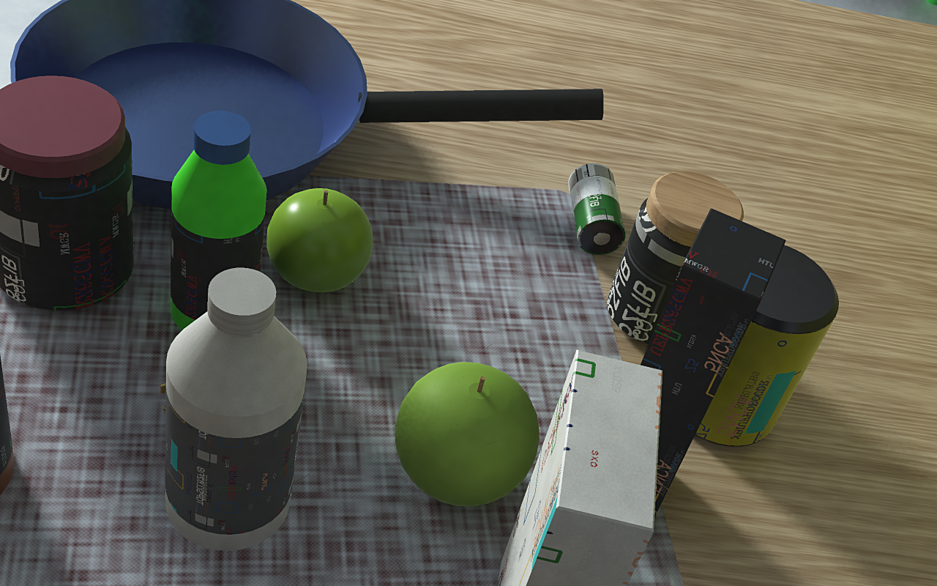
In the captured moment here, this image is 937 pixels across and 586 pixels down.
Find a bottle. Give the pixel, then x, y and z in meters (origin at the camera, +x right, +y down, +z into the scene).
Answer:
(233,416), at (-0.107, 0.056, 0.557)

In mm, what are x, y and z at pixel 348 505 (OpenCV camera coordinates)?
(-66, 116, 667)

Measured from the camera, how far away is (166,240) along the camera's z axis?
78.5 centimetres

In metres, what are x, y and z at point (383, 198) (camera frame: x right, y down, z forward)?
(-0.059, -0.066, 0.852)

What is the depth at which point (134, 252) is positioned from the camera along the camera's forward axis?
773 mm

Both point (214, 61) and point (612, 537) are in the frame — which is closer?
point (612, 537)

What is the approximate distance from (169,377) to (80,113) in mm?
193

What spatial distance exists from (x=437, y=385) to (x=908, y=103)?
617 millimetres

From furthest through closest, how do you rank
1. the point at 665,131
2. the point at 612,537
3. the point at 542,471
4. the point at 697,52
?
1. the point at 697,52
2. the point at 665,131
3. the point at 542,471
4. the point at 612,537

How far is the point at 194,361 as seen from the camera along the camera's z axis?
556 mm

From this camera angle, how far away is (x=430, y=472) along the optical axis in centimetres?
63.9

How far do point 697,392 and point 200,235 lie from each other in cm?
28.2

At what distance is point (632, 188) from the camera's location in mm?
911

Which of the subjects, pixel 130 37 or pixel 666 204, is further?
pixel 130 37

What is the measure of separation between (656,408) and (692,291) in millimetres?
75

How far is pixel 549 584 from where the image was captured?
0.51 metres

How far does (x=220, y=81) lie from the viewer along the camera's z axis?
90.7 cm

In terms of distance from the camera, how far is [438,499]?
0.66 metres
